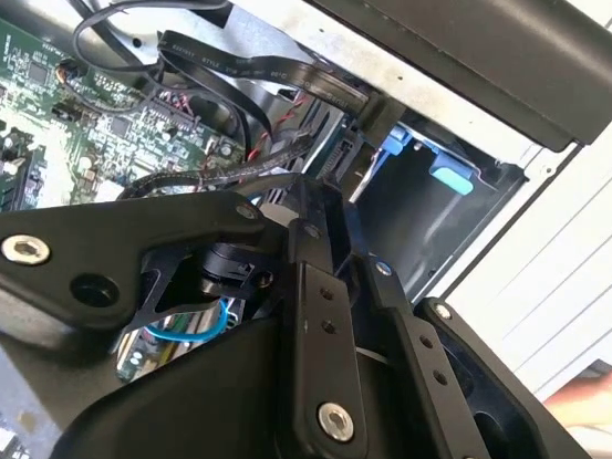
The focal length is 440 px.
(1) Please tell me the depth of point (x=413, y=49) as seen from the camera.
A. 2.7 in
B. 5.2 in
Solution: B. 5.2 in
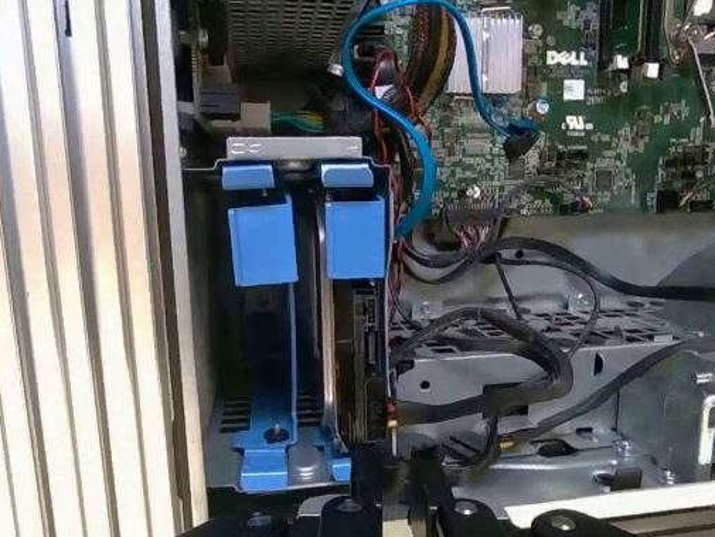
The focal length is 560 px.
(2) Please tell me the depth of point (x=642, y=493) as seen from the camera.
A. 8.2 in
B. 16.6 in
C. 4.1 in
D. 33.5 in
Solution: A. 8.2 in
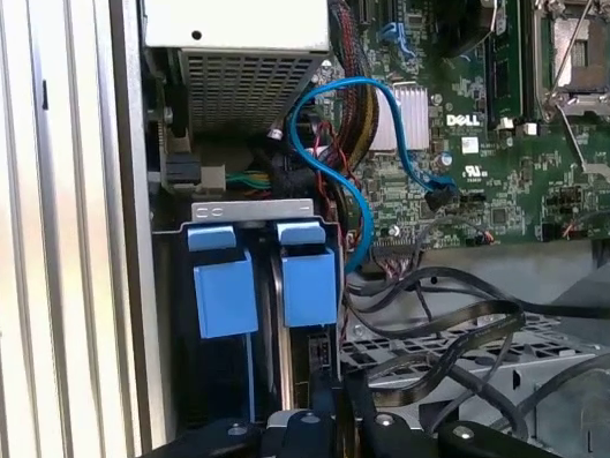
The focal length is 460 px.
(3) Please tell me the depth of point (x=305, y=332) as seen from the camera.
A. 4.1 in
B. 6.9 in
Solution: B. 6.9 in
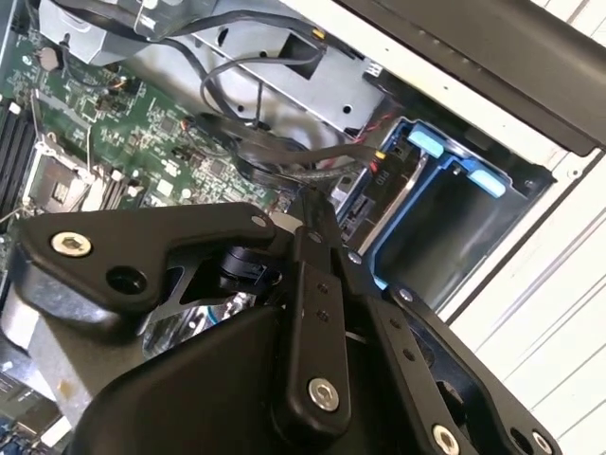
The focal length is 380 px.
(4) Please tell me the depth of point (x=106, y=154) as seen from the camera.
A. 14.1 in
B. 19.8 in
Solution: A. 14.1 in
